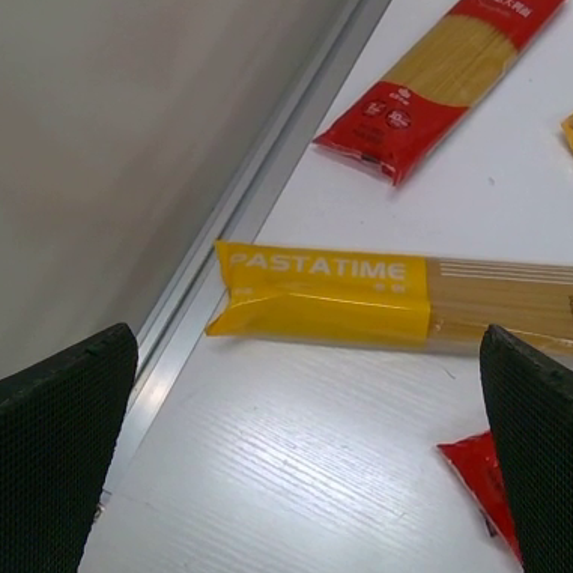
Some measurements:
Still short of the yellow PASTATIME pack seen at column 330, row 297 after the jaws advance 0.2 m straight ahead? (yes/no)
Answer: No
